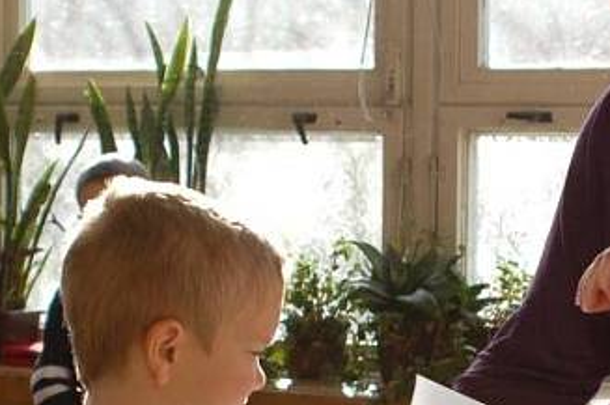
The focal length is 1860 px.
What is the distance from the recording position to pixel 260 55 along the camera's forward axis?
17.2 ft

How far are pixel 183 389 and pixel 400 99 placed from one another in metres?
3.54

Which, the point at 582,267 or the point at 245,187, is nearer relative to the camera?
the point at 582,267

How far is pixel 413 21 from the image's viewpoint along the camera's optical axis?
16.5 ft

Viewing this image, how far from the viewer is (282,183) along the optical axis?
5238 mm

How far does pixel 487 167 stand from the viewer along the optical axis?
4971 mm

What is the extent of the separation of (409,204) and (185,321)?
11.6 feet

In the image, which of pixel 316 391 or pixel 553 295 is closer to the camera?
pixel 553 295

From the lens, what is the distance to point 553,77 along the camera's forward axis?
481cm

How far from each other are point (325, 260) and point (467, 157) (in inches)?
19.6

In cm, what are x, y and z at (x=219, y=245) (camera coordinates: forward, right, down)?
(152, -7, 4)

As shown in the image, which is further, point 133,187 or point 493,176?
point 493,176

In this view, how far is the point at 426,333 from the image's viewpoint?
461 centimetres

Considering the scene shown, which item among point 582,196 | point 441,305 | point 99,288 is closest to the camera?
point 99,288

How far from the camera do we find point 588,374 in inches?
78.7

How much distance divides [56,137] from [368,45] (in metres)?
1.02

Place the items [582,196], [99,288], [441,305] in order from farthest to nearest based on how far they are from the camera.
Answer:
[441,305] → [582,196] → [99,288]

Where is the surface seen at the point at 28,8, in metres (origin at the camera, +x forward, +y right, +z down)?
(5.64, -0.82, -0.58)

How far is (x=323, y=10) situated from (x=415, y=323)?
1032 millimetres

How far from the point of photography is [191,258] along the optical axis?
151 cm

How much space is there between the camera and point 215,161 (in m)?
5.31

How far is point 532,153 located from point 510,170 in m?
0.08

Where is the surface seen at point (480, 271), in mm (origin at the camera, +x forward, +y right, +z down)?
(4968, 470, 185)
